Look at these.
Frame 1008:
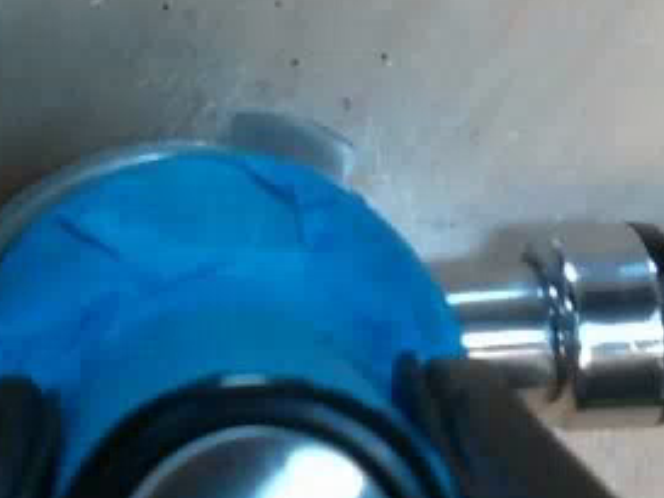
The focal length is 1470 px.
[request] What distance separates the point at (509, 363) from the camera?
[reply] ~18.8 centimetres
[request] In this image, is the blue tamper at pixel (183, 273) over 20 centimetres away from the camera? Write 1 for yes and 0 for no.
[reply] 0
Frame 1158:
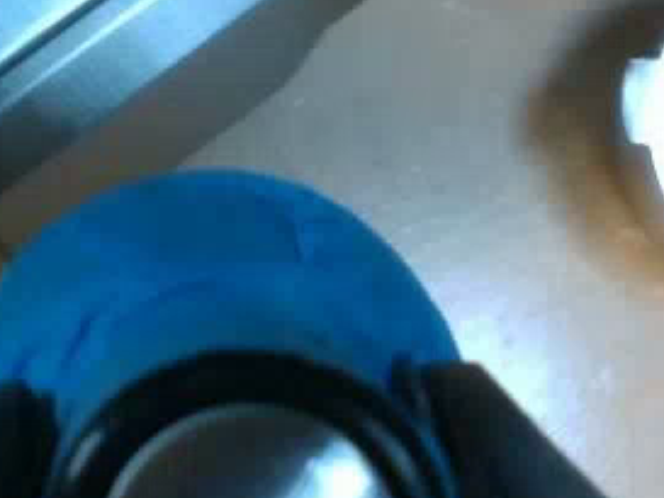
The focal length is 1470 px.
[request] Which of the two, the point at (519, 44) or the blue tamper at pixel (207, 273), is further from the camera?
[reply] the point at (519, 44)
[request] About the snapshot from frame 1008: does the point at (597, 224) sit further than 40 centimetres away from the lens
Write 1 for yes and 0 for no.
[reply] 0
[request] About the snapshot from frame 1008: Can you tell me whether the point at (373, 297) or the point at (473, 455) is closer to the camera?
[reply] the point at (473, 455)
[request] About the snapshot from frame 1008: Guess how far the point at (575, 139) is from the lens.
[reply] ~21.1 centimetres
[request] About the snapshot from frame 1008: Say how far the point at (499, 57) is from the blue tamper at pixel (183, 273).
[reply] ~9.0 centimetres
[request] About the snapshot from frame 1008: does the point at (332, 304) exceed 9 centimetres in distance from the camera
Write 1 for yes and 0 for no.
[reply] 1
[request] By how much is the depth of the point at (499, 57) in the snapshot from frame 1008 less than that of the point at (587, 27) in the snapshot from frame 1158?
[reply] 7.0 centimetres
